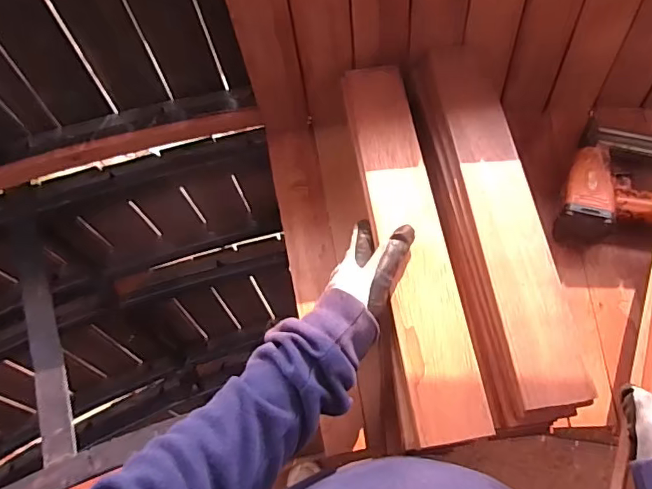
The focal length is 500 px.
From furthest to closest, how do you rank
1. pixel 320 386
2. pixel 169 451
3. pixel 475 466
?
pixel 475 466, pixel 320 386, pixel 169 451

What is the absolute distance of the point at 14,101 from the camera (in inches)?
25.92

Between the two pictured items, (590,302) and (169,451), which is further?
(590,302)

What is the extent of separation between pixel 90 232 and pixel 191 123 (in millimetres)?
271

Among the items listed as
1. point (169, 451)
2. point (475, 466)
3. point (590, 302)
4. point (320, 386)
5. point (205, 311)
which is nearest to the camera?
point (169, 451)

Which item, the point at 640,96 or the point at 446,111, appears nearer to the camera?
the point at 446,111

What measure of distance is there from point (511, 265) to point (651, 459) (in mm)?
194

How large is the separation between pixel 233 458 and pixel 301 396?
67mm

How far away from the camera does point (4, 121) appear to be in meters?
0.66

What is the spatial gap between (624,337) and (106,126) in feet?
2.25

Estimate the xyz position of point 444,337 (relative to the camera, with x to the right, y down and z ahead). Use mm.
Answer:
(107, 84, 447)

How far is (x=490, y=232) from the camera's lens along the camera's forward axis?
492 mm

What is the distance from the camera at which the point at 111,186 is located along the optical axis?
0.74m

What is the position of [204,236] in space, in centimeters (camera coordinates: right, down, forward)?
(-21.0, -1.4, 89.9)

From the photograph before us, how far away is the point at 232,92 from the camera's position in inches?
28.03

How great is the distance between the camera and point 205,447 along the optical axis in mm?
377

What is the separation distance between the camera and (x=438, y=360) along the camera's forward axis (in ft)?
1.44

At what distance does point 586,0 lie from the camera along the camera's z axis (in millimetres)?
549

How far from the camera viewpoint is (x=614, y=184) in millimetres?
567

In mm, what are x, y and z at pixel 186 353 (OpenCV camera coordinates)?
(-307, 241, 1143)

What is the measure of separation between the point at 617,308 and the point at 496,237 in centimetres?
19.1

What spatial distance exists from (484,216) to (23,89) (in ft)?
1.88

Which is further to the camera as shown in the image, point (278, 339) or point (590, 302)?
point (590, 302)
